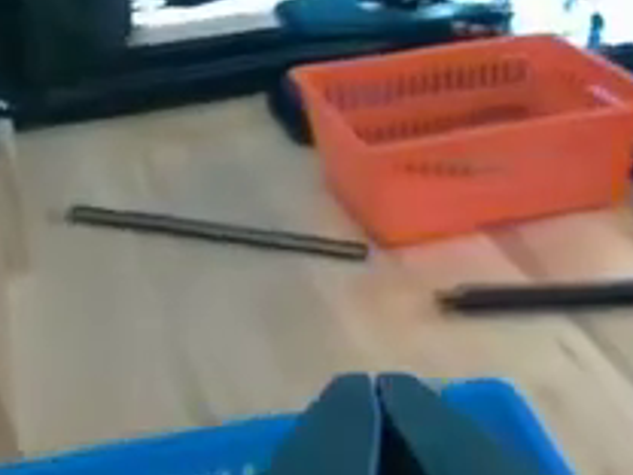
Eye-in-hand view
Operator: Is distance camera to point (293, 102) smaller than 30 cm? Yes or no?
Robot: No
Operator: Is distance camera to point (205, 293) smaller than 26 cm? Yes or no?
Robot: No
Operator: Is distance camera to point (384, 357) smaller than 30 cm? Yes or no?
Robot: No
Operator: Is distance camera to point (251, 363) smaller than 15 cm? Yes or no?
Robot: No
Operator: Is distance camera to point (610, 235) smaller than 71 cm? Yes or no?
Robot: Yes
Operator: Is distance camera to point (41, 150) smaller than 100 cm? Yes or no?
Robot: Yes
